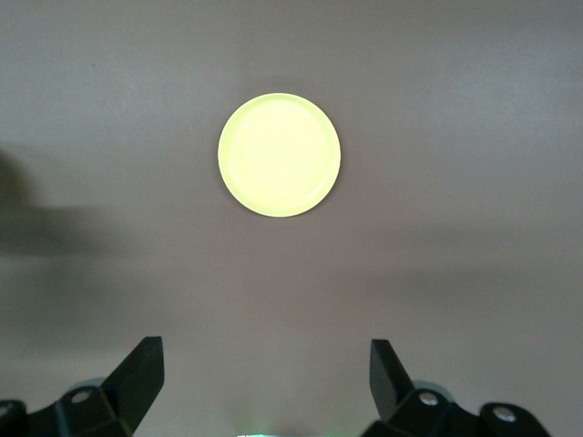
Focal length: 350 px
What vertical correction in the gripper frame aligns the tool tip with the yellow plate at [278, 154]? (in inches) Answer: Up 4.6 inches.
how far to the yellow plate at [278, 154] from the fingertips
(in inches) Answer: 16.2 inches.
